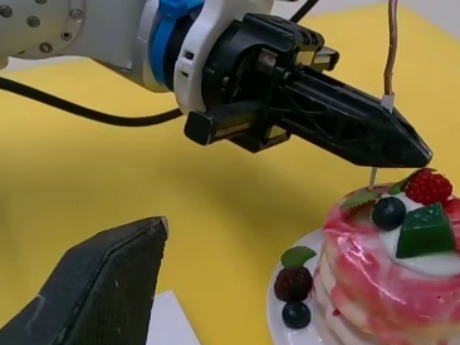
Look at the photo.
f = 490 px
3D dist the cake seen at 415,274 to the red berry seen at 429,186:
0.040 meters
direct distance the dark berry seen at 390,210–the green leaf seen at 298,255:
0.080 meters
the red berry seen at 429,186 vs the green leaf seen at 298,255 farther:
The green leaf
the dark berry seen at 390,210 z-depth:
0.205 meters
